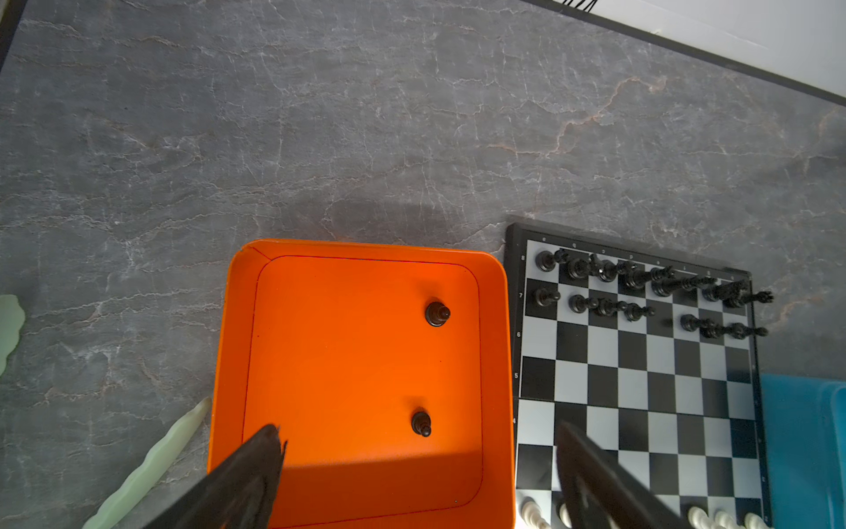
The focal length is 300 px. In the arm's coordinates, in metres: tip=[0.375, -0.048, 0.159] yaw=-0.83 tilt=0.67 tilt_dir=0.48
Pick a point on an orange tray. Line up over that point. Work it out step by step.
Orange tray: pixel (333, 355)
Going straight down, the gripper lands at: (380, 372)
Offset right in the image ≈ -0.037 m
Offset up in the image ≈ 0.013 m
Image right, in the arm's axes = (cos(yaw), sin(yaw)) = (cos(-0.83), sin(-0.83)) = (0.675, -0.738)
Image up, in the arm's axes = (-sin(yaw), cos(yaw)) = (0.738, 0.675)
Move = offset right * image right + offset up * image up = -0.037 * (0.675, -0.738) + 0.013 * (0.738, 0.675) = (-0.015, 0.036) m
Target = tip + move = (0.375, -0.048) + (-0.015, 0.036) = (0.360, -0.012) m
Distance to move = sqrt((-0.015)^2 + 0.036^2) = 0.039 m
Lined up before the move (within 0.02 m)? 0.039 >= 0.02, so no
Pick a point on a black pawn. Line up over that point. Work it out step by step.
Black pawn: pixel (547, 294)
Going straight down, the gripper lands at: (380, 372)
Offset right in the image ≈ 0.137 m
Offset up in the image ≈ 0.058 m
Image right, in the arm's axes = (cos(yaw), sin(yaw)) = (cos(-0.83), sin(-0.83)) = (0.675, -0.738)
Image up, in the arm's axes = (-sin(yaw), cos(yaw)) = (0.738, 0.675)
Move = offset right * image right + offset up * image up = 0.137 * (0.675, -0.738) + 0.058 * (0.738, 0.675) = (0.135, -0.062) m
Target = tip + move = (0.375, -0.048) + (0.135, -0.062) = (0.510, -0.110) m
Distance to move = sqrt(0.135^2 + (-0.062)^2) = 0.149 m
Lined up before the move (within 0.02 m)? 0.149 >= 0.02, so no
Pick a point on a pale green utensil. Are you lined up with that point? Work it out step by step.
Pale green utensil: pixel (119, 504)
Going straight down, the gripper lands at: (380, 372)
Offset right in the image ≈ -0.151 m
Offset up in the image ≈ -0.060 m
Image right, in the arm's axes = (cos(yaw), sin(yaw)) = (cos(-0.83), sin(-0.83)) = (0.675, -0.738)
Image up, in the arm's axes = (-sin(yaw), cos(yaw)) = (0.738, 0.675)
Move = offset right * image right + offset up * image up = -0.151 * (0.675, -0.738) + (-0.060) * (0.738, 0.675) = (-0.146, 0.071) m
Target = tip + move = (0.375, -0.048) + (-0.146, 0.071) = (0.229, 0.023) m
Distance to move = sqrt((-0.146)^2 + 0.071^2) = 0.162 m
Lined up (within 0.02 m)? 0.162 >= 0.02, so no
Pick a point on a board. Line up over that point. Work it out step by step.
Board: pixel (659, 390)
Going straight down, the gripper lands at: (380, 372)
Offset right in the image ≈ 0.256 m
Offset up in the image ≈ -0.021 m
Image right, in the arm's axes = (cos(yaw), sin(yaw)) = (cos(-0.83), sin(-0.83)) = (0.675, -0.738)
Image up, in the arm's axes = (-sin(yaw), cos(yaw)) = (0.738, 0.675)
Move = offset right * image right + offset up * image up = 0.256 * (0.675, -0.738) + (-0.021) * (0.738, 0.675) = (0.157, -0.203) m
Target = tip + move = (0.375, -0.048) + (0.157, -0.203) = (0.532, -0.251) m
Distance to move = sqrt(0.157^2 + (-0.203)^2) = 0.257 m
Lined up before the move (within 0.02 m)? 0.257 >= 0.02, so no
